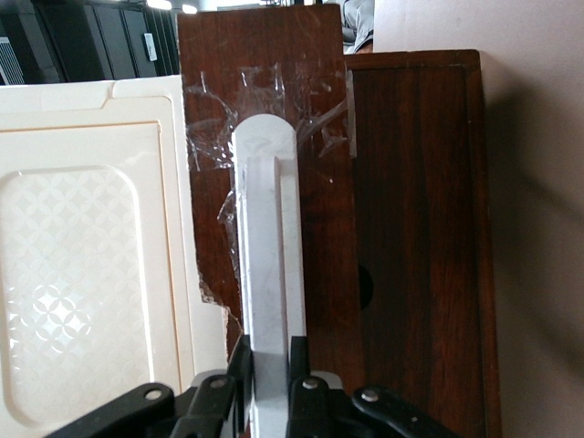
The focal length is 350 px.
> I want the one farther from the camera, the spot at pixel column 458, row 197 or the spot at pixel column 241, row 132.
The spot at pixel column 458, row 197 sits farther back.
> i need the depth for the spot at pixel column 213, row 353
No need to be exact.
29 cm.
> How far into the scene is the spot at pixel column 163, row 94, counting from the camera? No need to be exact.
Depth: 27 cm.
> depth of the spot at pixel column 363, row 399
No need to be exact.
It's about 11 cm away.
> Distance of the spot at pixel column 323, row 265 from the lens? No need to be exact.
Looks like 18 cm.
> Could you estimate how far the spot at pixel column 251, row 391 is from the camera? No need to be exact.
Somewhere near 14 cm.
